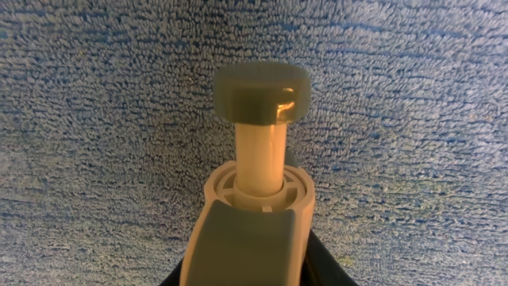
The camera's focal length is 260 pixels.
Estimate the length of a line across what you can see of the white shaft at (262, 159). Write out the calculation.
Physical span ~ 1.4 cm
Opposite edges: (236, 159), (283, 160)
Span in pixels = sqrt((283 - 236)**2 + (160 - 159)**2) = 47 px
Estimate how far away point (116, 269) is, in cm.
13.7
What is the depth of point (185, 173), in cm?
11.3
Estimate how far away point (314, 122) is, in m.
0.102
